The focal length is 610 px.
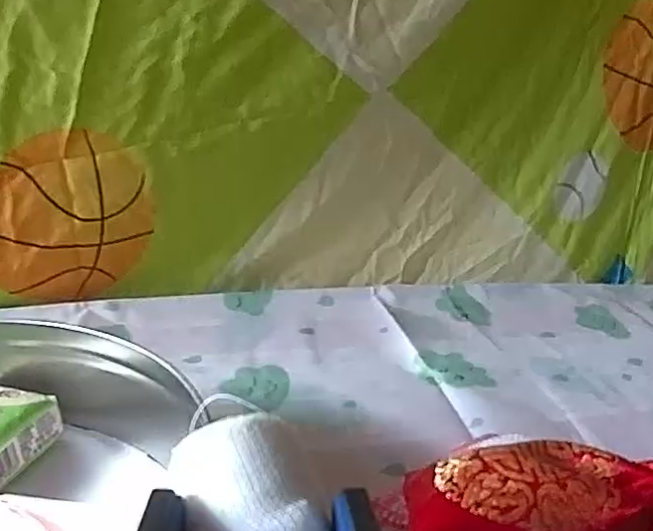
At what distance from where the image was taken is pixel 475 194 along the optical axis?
53.2cm

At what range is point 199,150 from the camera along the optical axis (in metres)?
0.446

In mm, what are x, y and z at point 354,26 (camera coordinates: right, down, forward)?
(25, -183, 441)

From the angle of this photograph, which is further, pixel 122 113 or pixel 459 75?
pixel 459 75

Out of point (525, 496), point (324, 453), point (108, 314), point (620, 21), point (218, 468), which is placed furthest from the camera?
point (620, 21)

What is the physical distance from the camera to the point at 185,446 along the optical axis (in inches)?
4.80

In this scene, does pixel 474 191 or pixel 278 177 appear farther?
pixel 474 191

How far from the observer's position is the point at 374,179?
504mm

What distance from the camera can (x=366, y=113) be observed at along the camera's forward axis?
0.474 meters

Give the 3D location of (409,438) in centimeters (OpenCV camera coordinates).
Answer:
(4.5, 9.0, 30.9)

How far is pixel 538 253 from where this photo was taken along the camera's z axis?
55.6 centimetres

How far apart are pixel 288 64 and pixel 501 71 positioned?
0.188 meters

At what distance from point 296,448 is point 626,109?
53.7 centimetres

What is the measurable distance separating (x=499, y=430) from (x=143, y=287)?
0.308 metres

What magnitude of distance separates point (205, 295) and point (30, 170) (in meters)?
0.175

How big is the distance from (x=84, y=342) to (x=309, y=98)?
266 millimetres

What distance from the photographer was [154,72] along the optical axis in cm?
41.4

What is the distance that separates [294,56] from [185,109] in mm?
89

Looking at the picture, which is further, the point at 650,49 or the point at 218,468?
the point at 650,49

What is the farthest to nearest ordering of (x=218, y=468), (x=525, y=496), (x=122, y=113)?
1. (x=122, y=113)
2. (x=525, y=496)
3. (x=218, y=468)

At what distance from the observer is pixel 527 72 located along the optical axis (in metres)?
0.502

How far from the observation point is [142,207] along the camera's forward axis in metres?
0.452

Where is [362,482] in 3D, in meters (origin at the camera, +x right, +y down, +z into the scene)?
(0.018, 0.101, 0.272)
